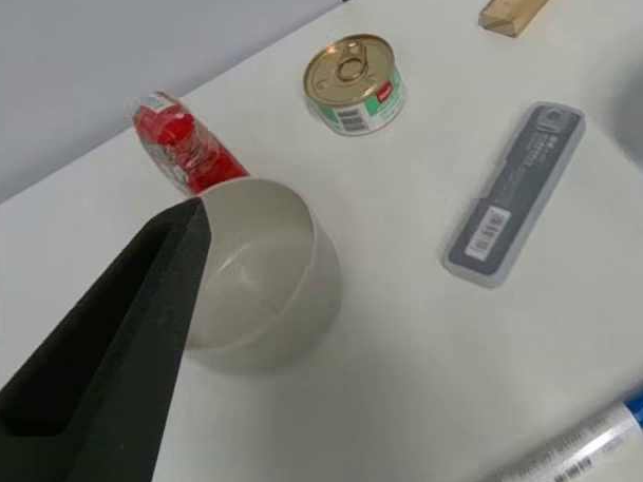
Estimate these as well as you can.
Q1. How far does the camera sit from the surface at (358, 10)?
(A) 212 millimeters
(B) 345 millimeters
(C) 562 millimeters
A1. (C) 562 millimeters

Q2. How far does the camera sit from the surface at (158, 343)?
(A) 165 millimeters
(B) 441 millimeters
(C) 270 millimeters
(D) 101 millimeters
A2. (D) 101 millimeters

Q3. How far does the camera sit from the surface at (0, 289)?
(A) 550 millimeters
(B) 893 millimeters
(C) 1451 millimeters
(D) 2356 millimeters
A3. (A) 550 millimeters

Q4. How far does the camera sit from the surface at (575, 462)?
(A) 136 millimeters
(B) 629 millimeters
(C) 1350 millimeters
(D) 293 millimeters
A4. (D) 293 millimeters

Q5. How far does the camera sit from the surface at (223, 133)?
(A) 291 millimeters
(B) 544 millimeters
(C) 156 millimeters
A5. (B) 544 millimeters

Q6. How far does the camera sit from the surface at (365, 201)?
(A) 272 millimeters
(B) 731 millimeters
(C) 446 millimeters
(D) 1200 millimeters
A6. (C) 446 millimeters

